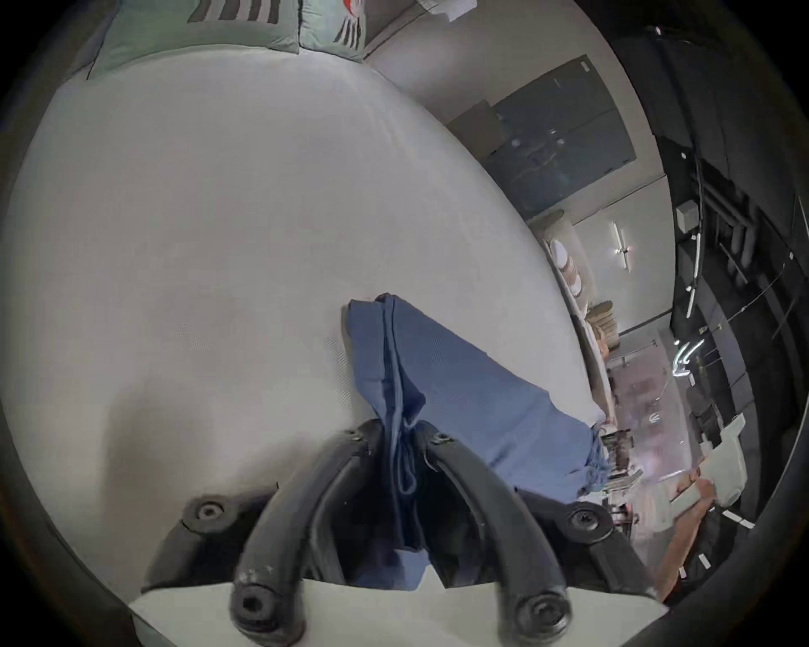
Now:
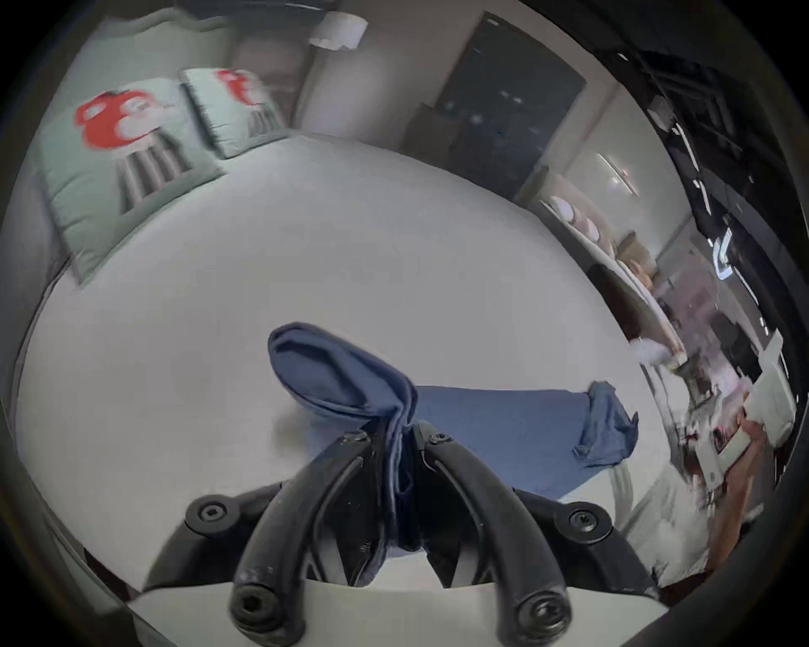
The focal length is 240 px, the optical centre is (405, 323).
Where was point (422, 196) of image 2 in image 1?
[472, 180]
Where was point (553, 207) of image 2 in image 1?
[551, 249]
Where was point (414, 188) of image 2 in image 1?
[466, 169]
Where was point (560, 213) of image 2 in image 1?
[555, 257]
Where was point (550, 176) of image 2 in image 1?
[561, 221]
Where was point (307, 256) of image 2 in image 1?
[383, 166]
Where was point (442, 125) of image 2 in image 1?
[494, 130]
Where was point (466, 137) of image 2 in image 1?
[504, 151]
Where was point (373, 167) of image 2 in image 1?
[433, 131]
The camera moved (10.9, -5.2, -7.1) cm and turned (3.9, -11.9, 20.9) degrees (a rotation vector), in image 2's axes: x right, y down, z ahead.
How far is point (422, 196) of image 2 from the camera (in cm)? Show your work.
In image 1: (472, 180)
Lens distortion: too large to triangulate
Depth by eye: about 65.2 cm
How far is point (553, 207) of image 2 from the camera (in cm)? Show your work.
In image 1: (551, 249)
Lens distortion: too large to triangulate
Depth by eye: about 230.8 cm
